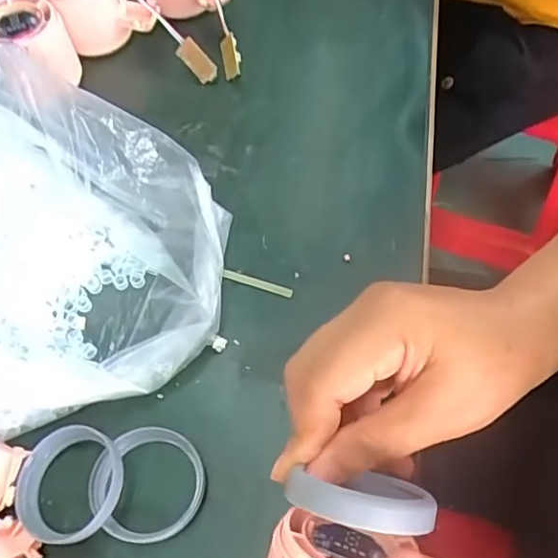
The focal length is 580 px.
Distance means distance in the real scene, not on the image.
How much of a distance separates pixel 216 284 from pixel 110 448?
4.31 inches

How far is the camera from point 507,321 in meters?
0.24

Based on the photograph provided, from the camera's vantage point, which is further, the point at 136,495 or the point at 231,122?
the point at 231,122

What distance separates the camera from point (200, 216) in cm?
37.1

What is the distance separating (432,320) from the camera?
23.0 cm

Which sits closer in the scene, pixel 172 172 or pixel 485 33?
pixel 172 172

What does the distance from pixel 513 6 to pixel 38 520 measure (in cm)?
73.8

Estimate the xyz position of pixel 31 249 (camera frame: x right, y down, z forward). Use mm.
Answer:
(-152, -17, 374)

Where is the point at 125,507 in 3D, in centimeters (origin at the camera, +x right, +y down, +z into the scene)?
(-8.0, 12.0, 29.9)

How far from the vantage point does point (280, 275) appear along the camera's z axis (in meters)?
0.36

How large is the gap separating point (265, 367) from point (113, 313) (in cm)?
10.4

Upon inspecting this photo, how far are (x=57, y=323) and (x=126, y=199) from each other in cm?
8.7

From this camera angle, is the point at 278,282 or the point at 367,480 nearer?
the point at 367,480

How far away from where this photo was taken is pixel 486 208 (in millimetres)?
1295

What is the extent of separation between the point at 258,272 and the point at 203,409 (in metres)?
0.09

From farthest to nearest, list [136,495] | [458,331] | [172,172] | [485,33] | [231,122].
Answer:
[485,33]
[231,122]
[172,172]
[136,495]
[458,331]

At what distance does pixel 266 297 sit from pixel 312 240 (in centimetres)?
4.8

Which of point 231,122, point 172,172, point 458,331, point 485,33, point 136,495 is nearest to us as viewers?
point 458,331

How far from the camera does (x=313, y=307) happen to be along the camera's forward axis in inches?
13.90

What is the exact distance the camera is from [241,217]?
387 mm

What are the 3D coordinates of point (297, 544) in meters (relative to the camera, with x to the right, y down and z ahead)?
(0.007, 0.097, 0.204)

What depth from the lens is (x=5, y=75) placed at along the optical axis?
13.84 inches

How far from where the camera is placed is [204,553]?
0.29 meters
